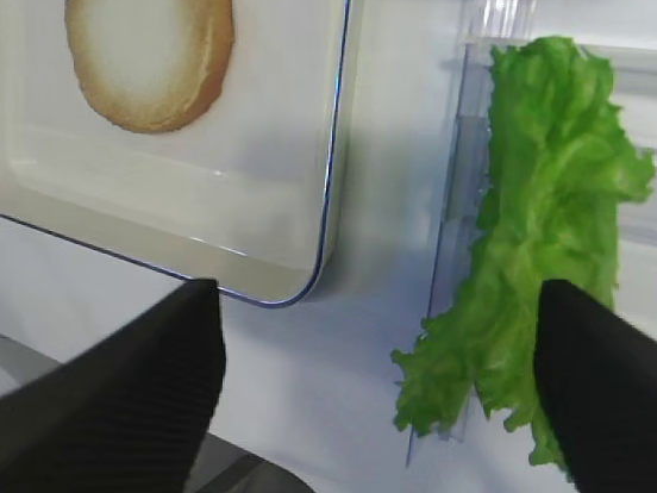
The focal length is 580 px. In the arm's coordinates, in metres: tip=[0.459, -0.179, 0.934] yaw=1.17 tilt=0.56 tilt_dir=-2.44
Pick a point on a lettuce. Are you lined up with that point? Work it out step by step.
Lettuce: at (552, 231)
Spot straight below the gripper: (529, 218)
Gap right in the picture ≈ 0.024 m
Gap up in the picture ≈ 0.011 m (measured parallel to the ground, though from here the point appears below the landing spot)
Picture right, in the arm's axes = (cos(yaw), sin(yaw)) = (cos(1.17), sin(1.17)) = (0.390, 0.921)
Picture up, in the arm's axes = (-sin(yaw), cos(yaw)) = (-0.921, 0.390)
Move = gap right * picture right + gap up * picture up = 0.024 * (0.390, 0.921) + 0.011 * (-0.921, 0.390) = (-0.001, 0.026) m
Target = tip + move = (0.459, -0.179) + (-0.001, 0.026) = (0.458, -0.153) m
Length of the move = sqrt((-0.001)^2 + 0.026^2) = 0.026 m
Lined up (within 0.02 m)? 0.026 >= 0.02, so no
